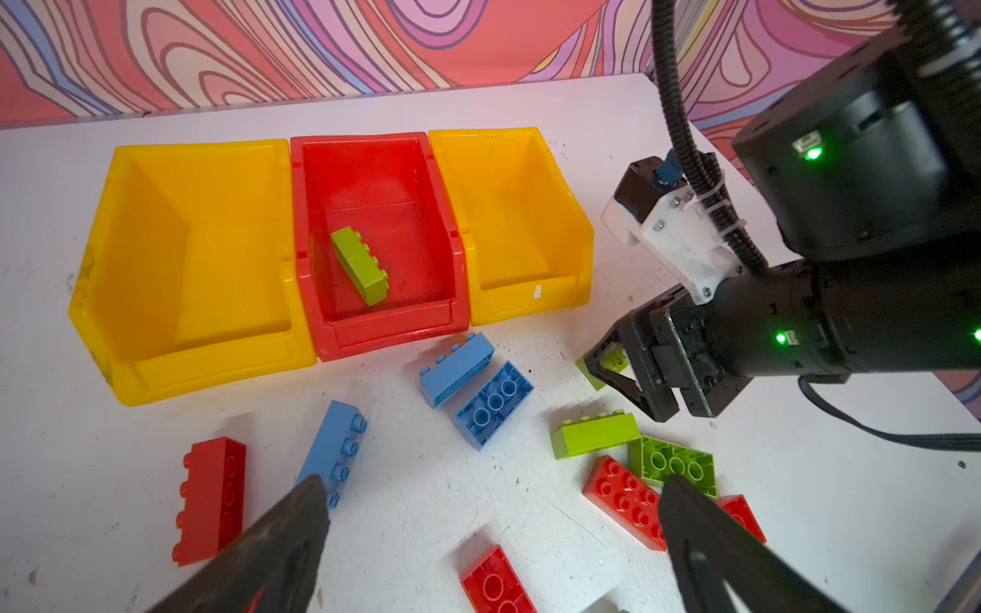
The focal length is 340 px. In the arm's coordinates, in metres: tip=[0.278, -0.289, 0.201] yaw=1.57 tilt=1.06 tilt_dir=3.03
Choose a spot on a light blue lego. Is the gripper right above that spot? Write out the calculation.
Light blue lego: at (332, 454)
Spot straight below the gripper: (440, 527)
Error right in the picture ≈ -0.077 m
Error up in the picture ≈ 0.038 m
Picture right, in the arm's axes = (cos(yaw), sin(yaw)) = (cos(1.57), sin(1.57)) = (0.001, 1.000)
Picture up, in the arm's axes = (-sin(yaw), cos(yaw)) = (-1.000, 0.001)
Move = error right × picture right + error up × picture up = -0.077 × (0.001, 1.000) + 0.038 × (-1.000, 0.001) = (-0.038, -0.077) m
New position = tip + move = (0.278, -0.289) + (-0.038, -0.077) = (0.240, -0.366) m
Distance to move = √((-0.038)² + (-0.077)²) = 0.086 m
Lined up (within 0.02 m)? 0.086 ≥ 0.02, so no
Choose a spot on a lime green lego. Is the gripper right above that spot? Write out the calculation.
Lime green lego: at (369, 277)
Spot straight below the gripper: (440, 527)
Error right in the picture ≈ -0.075 m
Error up in the picture ≈ 0.170 m
Picture right, in the arm's axes = (cos(yaw), sin(yaw)) = (cos(1.57), sin(1.57)) = (0.001, 1.000)
Picture up, in the arm's axes = (-sin(yaw), cos(yaw)) = (-1.000, 0.001)
Move = error right × picture right + error up × picture up = -0.075 × (0.001, 1.000) + 0.170 × (-1.000, 0.001) = (-0.170, -0.075) m
New position = tip + move = (0.278, -0.289) + (-0.170, -0.075) = (0.108, -0.364) m
Distance to move = √((-0.170)² + (-0.075)²) = 0.186 m
Lined up (within 0.02 m)? 0.186 ≥ 0.02, so no
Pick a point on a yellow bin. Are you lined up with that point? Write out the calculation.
Yellow bin: at (185, 311)
Spot straight below the gripper: (440, 527)
Error right in the picture ≈ -0.224 m
Error up in the picture ≈ 0.145 m
Picture right, in the arm's axes = (cos(yaw), sin(yaw)) = (cos(1.57), sin(1.57)) = (0.001, 1.000)
Picture up, in the arm's axes = (-sin(yaw), cos(yaw)) = (-1.000, 0.001)
Move = error right × picture right + error up × picture up = -0.224 × (0.001, 1.000) + 0.145 × (-1.000, 0.001) = (-0.145, -0.224) m
New position = tip + move = (0.278, -0.289) + (-0.145, -0.224) = (0.133, -0.513) m
Distance to move = √((-0.145)² + (-0.224)²) = 0.267 m
Lined up (within 0.02 m)? 0.267 ≥ 0.02, so no
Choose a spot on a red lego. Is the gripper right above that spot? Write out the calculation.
Red lego: at (212, 490)
Spot straight below the gripper: (440, 527)
Error right in the picture ≈ -0.143 m
Error up in the picture ≈ 0.018 m
Picture right, in the arm's axes = (cos(yaw), sin(yaw)) = (cos(1.57), sin(1.57)) = (0.001, 1.000)
Picture up, in the arm's axes = (-sin(yaw), cos(yaw)) = (-1.000, 0.001)
Move = error right × picture right + error up × picture up = -0.143 × (0.001, 1.000) + 0.018 × (-1.000, 0.001) = (-0.018, -0.143) m
New position = tip + move = (0.278, -0.289) + (-0.018, -0.143) = (0.260, -0.432) m
Distance to move = √((-0.018)² + (-0.143)²) = 0.144 m
Lined up (within 0.02 m)? 0.144 ≥ 0.02, so no
